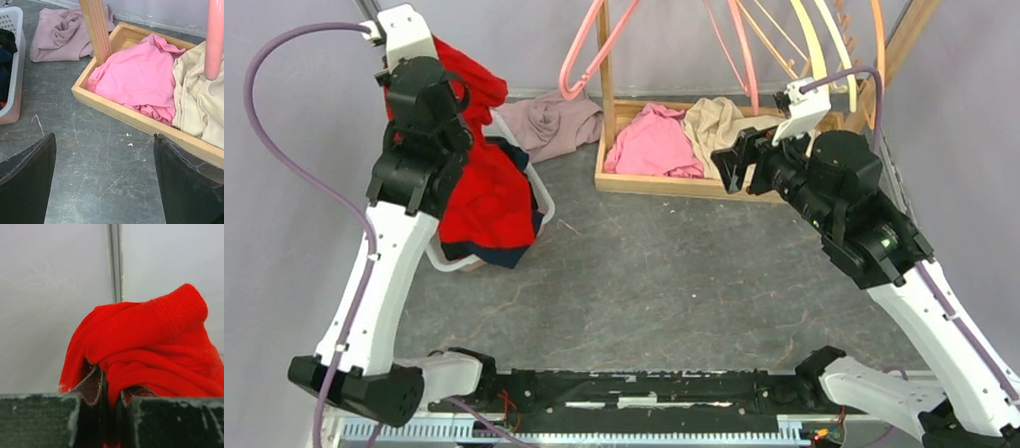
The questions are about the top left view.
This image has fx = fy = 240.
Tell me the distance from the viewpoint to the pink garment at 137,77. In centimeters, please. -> about 54.6 cm
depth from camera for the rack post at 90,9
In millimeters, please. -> about 446 mm
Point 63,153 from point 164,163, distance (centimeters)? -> about 44.7 cm
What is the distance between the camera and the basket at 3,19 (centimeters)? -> about 66.5 cm
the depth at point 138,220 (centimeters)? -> about 45.7 cm
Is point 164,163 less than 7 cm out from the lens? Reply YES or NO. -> NO
